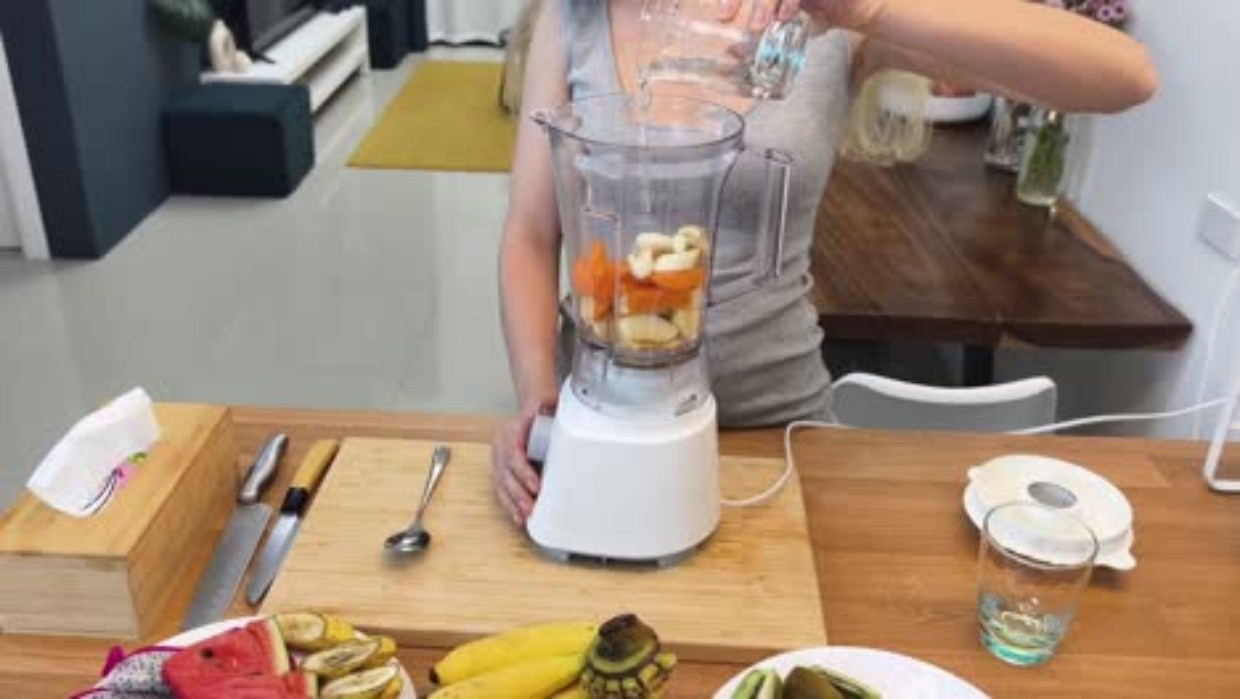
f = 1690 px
The estimated length of the jar lid is 0.14 m.
In the real world, the longest dimension of the blender is about 0.35 m.
The true width of the blender is 0.16 m.
The depth of the white tissue is 1.26 m.
In camera coordinates, the jar lid has a depth of 1.40 m.
The photo places the kitchen knife @ (237, 541) at a depth of 1.33 m.
